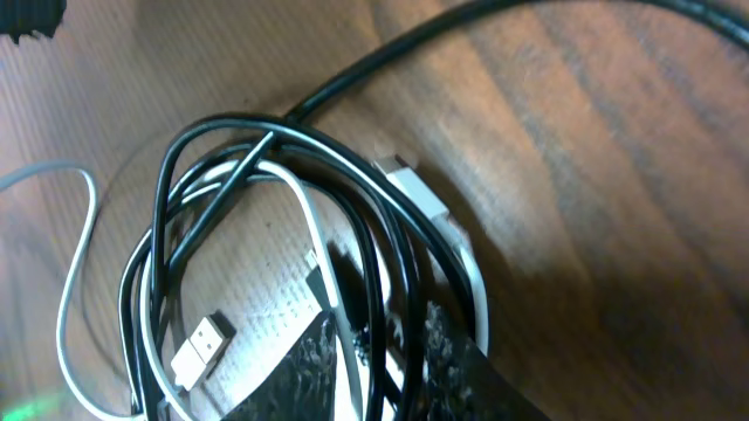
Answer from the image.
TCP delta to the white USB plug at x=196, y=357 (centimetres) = left: 6.5, down: 3.7, forward: 3.2
